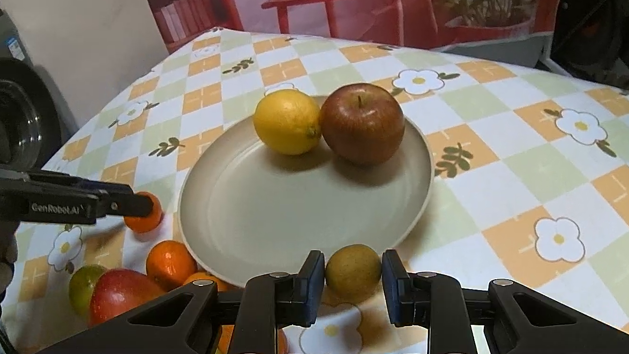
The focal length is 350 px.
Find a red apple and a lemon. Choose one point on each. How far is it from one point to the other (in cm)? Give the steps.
Red apple: at (362, 123), depth ≈ 24.5 cm
Lemon: at (287, 117), depth ≈ 27.0 cm
Gap across the image ≈ 5.9 cm
Depth gap = 27.0 − 24.5 = 2.5 cm
Straight-line distance = √(gap across the image² + depth gap²) = √(5.9² + 2.5²) = 6.4 cm
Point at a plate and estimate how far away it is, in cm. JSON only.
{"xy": [255, 208], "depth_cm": 26.7}
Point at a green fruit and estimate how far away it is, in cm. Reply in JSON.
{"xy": [83, 282], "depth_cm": 19.0}
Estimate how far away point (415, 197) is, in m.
0.240
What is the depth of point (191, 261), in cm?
21.4
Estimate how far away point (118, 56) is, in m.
0.994
